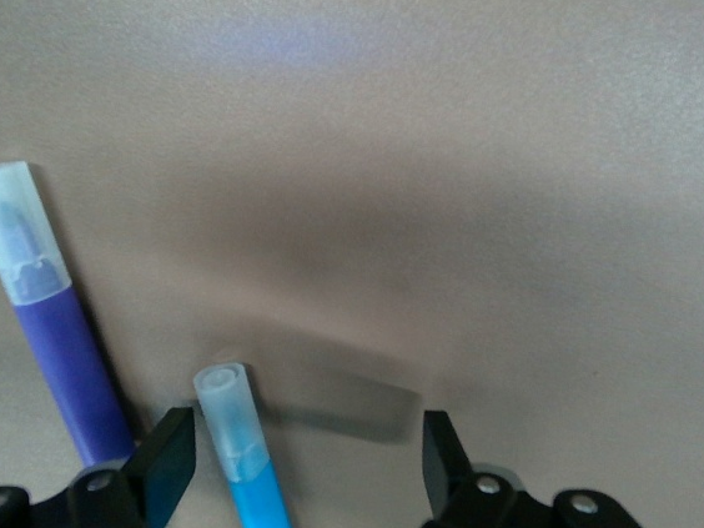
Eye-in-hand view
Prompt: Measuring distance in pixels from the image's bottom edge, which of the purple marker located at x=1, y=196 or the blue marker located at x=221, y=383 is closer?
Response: the blue marker

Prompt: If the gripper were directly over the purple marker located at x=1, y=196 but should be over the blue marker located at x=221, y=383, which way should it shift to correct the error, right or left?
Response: right

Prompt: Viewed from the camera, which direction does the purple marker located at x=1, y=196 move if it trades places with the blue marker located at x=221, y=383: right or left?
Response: right

